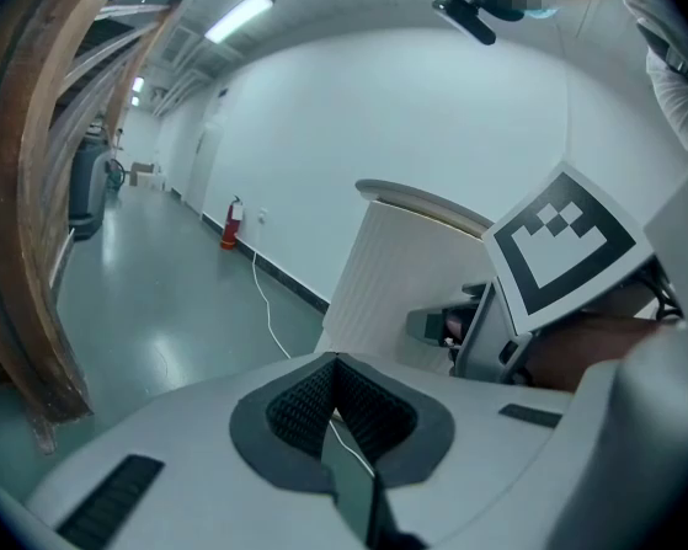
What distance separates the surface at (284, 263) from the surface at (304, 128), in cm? 102.1 centimeters
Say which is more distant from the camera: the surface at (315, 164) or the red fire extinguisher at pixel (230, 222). the red fire extinguisher at pixel (230, 222)
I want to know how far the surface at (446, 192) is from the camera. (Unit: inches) 32.0 inches
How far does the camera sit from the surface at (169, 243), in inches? 44.0 inches
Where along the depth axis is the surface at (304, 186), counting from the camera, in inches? 45.7 inches
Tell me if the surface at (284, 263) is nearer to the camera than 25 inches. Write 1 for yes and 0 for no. 0
